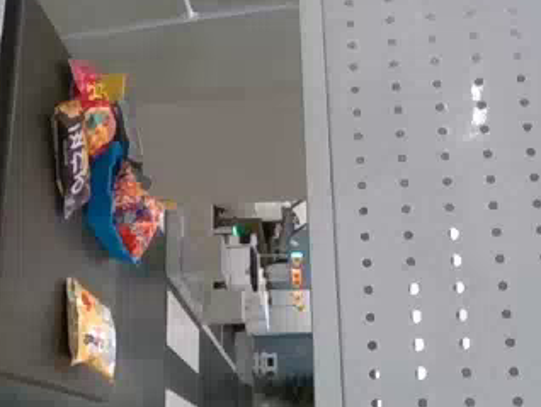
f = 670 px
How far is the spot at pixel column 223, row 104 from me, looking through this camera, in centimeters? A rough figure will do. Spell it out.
one hundred eighty-nine centimetres
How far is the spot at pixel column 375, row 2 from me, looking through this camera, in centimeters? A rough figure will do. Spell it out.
forty-five centimetres
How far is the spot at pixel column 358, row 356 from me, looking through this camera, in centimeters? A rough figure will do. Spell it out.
thirty-seven centimetres
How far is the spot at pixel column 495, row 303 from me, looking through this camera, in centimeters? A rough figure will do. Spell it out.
thirty-eight centimetres
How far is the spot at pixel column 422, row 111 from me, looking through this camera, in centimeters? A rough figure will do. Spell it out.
forty-two centimetres
